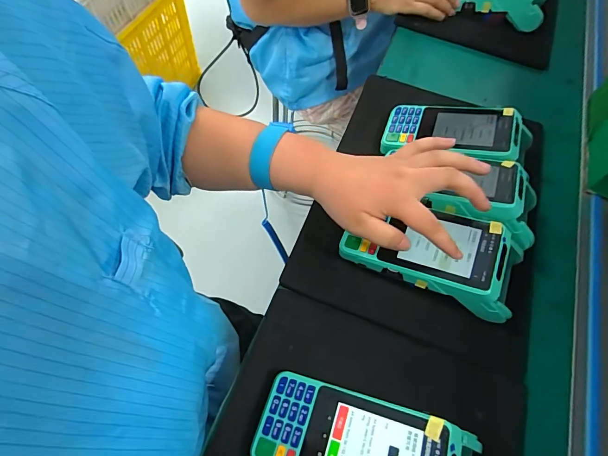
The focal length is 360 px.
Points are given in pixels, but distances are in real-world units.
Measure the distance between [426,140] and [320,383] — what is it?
0.238 meters

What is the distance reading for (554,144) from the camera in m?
0.524

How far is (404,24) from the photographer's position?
609 millimetres

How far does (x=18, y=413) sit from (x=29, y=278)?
0.169 feet

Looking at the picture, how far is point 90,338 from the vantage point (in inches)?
6.51

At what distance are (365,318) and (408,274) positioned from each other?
6.3 centimetres

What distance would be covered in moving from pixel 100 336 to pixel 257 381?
19.0cm

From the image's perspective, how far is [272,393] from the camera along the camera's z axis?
0.998 feet

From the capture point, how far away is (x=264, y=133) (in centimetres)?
34.8

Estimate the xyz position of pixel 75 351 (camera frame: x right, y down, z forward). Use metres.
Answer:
(-0.101, 0.054, 0.160)

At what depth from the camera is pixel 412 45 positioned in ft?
1.995

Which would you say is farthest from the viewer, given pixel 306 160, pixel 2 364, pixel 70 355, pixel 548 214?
pixel 548 214

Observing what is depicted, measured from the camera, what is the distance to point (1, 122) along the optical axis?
0.477 feet

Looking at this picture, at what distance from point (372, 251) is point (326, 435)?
0.539 feet

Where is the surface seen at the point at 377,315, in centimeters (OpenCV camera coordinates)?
(7.4, 8.8, 36.4)

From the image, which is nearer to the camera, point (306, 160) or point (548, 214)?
point (306, 160)

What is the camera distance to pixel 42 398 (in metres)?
0.148

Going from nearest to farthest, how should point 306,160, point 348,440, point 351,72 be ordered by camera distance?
point 348,440, point 306,160, point 351,72

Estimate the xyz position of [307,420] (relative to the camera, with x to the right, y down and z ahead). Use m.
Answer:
(0.003, 0.152, 0.288)

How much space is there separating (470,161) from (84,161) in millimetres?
290

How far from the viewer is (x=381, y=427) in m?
0.274

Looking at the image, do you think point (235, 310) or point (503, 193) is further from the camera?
point (235, 310)

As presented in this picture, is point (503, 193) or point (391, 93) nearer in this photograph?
point (503, 193)
